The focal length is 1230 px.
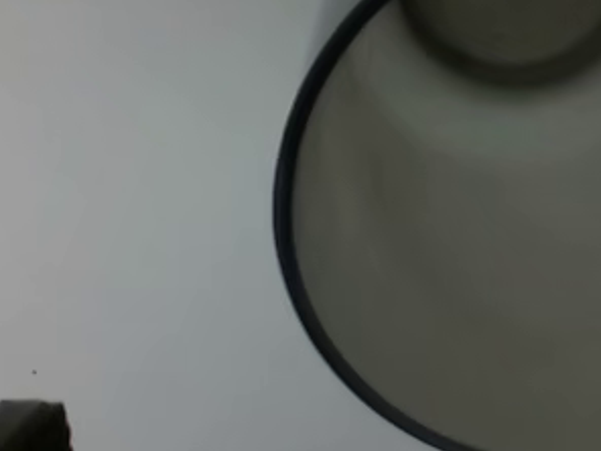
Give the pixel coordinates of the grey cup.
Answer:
(599, 189)

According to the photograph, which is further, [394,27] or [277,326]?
[277,326]

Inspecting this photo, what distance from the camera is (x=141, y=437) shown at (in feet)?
0.914

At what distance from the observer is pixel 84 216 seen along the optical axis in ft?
0.830

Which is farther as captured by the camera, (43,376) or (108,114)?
(43,376)

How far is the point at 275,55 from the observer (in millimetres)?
234

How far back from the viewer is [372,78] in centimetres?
22.8

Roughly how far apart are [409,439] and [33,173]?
100 mm

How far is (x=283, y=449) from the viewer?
27.8 centimetres

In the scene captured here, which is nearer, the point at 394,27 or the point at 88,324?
the point at 394,27

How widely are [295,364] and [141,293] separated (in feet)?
0.118

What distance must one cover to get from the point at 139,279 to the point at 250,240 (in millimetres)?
25

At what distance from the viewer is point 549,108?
0.235 metres

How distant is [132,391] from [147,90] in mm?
70

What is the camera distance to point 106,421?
0.277 metres

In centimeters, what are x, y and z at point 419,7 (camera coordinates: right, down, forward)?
(2.2, -4.1, 22.6)

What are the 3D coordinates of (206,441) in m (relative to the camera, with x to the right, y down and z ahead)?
(-0.020, 0.047, 0.278)

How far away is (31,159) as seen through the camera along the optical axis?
0.812ft
